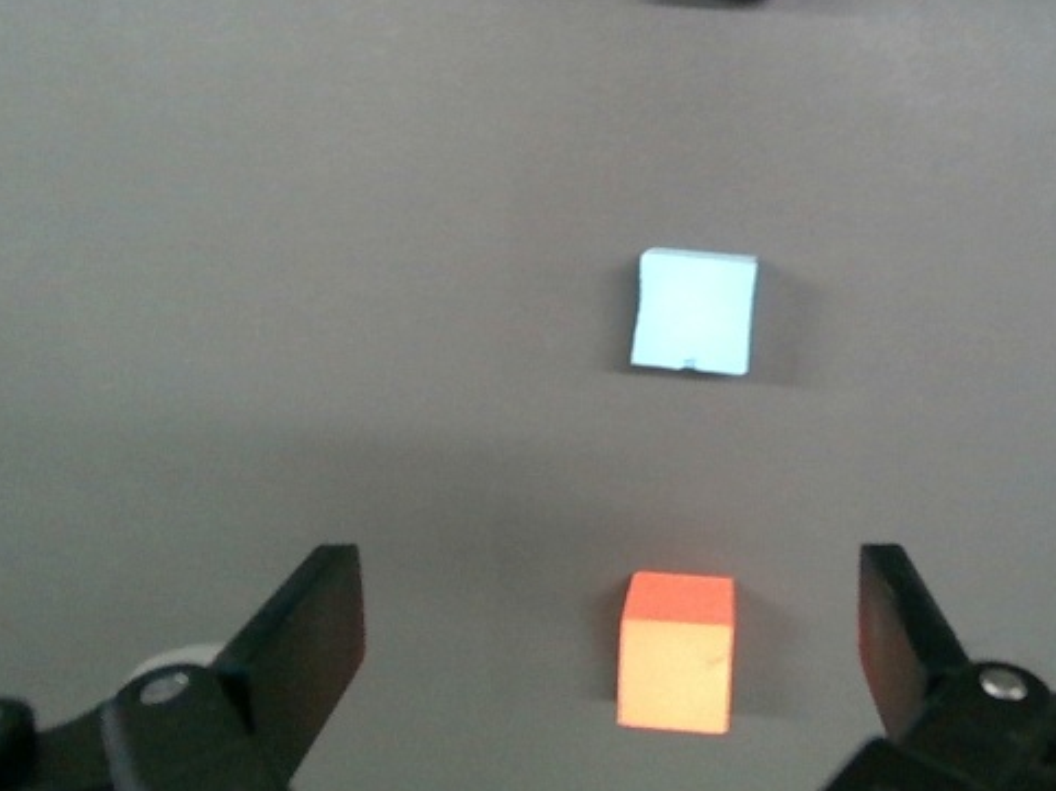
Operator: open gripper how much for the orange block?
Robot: approx. 2.5 inches
